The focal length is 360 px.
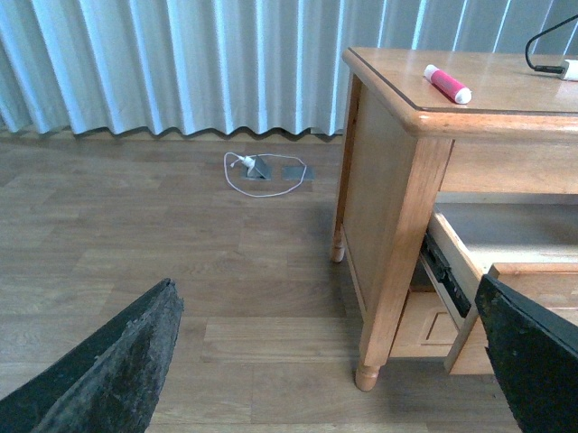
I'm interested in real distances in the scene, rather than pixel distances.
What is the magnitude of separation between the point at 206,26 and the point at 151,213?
2.516ft

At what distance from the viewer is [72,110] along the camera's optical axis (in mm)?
1489

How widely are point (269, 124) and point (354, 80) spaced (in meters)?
1.01

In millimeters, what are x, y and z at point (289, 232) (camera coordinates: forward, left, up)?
(1050, -3, -31)

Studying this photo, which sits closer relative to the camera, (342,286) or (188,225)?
(342,286)

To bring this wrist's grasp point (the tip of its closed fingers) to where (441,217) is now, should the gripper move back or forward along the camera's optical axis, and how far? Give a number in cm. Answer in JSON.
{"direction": "forward", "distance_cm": 31.9}

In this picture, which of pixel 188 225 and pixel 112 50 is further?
pixel 112 50

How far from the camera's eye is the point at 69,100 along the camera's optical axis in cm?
146.4

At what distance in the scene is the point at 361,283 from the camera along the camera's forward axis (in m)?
0.65

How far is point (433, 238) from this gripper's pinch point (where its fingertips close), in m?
0.36

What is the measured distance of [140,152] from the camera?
148.7 centimetres

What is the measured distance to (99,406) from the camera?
6.9 cm

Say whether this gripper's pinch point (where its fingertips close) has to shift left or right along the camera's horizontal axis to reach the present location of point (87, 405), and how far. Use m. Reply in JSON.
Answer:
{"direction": "left", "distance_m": 0.046}

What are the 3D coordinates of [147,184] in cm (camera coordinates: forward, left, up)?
(125.6, 49.2, 13.0)

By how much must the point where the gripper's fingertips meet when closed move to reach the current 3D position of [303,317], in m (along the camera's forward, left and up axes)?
(0.685, -0.025, -0.189)

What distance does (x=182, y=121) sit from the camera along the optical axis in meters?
1.54

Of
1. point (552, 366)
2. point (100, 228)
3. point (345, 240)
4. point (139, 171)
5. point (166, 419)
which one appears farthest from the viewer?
point (139, 171)

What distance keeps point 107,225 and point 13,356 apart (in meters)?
0.44

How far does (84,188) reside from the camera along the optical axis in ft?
4.01

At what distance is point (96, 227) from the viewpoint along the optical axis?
40.93 inches

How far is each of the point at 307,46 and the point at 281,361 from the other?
47.87 inches

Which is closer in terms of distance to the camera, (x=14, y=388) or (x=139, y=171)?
(x=14, y=388)

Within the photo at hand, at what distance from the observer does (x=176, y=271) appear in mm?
899

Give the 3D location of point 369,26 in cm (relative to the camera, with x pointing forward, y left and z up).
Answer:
(137.1, -31.2, 74.9)

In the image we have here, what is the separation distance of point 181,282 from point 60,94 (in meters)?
1.12

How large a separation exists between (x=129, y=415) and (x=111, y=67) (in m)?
1.64

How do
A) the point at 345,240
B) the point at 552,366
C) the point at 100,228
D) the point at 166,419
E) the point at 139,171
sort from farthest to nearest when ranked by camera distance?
the point at 139,171
the point at 100,228
the point at 345,240
the point at 166,419
the point at 552,366
